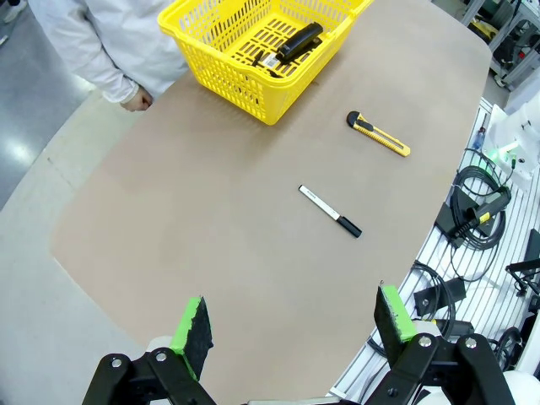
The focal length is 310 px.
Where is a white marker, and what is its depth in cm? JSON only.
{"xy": [355, 231], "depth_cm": 51.9}
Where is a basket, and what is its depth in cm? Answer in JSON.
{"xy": [220, 35], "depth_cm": 54.8}
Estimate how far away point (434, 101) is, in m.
0.61
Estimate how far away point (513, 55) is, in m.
1.51
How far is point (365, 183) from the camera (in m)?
0.55
